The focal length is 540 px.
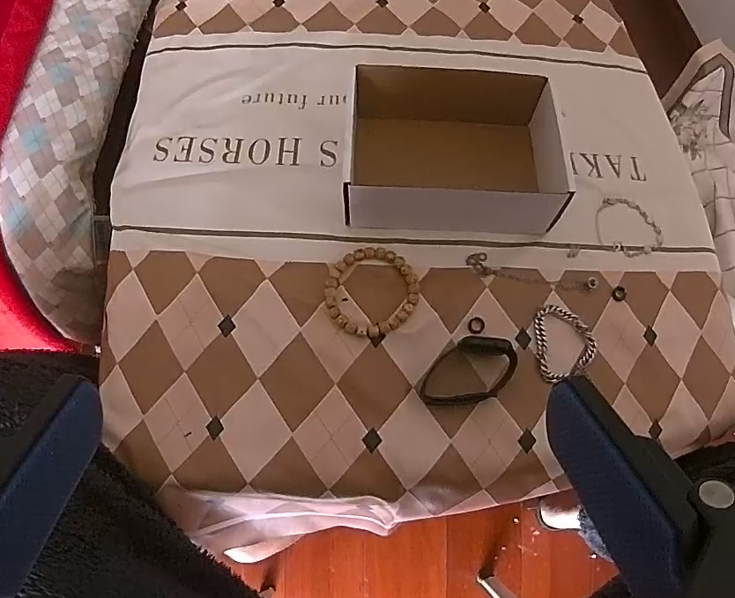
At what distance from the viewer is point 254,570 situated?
0.757m

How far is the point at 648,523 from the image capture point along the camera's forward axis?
0.075 metres

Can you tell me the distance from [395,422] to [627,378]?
200 mm

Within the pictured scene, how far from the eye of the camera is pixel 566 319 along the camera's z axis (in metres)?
0.437

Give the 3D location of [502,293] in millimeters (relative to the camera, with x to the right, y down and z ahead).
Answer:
(113, -3, 444)

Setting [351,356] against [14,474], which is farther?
[351,356]

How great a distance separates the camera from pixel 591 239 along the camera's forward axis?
0.462 meters

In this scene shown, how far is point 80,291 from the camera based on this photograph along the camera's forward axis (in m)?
0.530

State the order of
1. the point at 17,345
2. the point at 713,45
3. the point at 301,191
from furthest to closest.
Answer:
the point at 713,45, the point at 17,345, the point at 301,191

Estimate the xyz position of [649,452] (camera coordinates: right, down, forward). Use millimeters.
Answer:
(52, 29, 87)

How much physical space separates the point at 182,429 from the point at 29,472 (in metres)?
0.342

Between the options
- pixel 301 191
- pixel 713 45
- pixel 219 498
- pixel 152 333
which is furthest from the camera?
pixel 713 45

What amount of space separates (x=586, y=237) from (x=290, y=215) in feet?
0.876

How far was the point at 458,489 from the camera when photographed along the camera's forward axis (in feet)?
1.300

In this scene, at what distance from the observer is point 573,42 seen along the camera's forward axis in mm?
542

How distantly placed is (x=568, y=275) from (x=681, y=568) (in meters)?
0.409

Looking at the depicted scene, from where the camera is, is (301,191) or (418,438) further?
(301,191)

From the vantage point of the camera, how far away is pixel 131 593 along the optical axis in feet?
0.927

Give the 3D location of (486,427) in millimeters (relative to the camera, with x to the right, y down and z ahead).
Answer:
(92, 101, 407)

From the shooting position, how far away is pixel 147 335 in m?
0.421

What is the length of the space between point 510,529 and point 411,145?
625 millimetres

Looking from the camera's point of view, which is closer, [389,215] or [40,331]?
[389,215]

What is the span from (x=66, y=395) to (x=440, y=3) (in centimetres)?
60.0
